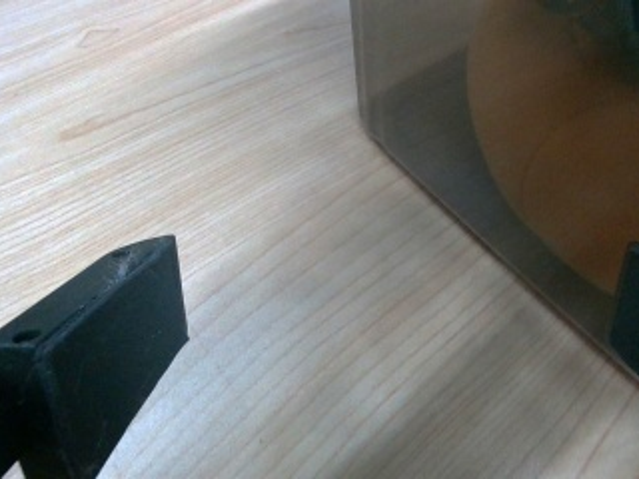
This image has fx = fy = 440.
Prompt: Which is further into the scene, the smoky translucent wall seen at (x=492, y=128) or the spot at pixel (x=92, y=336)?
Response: smoky translucent wall seen at (x=492, y=128)

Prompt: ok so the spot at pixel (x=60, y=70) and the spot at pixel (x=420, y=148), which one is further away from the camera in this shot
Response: spot at pixel (x=60, y=70)

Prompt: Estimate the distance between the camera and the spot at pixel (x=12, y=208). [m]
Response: 0.177

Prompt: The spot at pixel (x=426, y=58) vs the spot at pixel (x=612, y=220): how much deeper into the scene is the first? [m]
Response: 0.037

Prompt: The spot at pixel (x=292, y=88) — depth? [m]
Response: 0.206

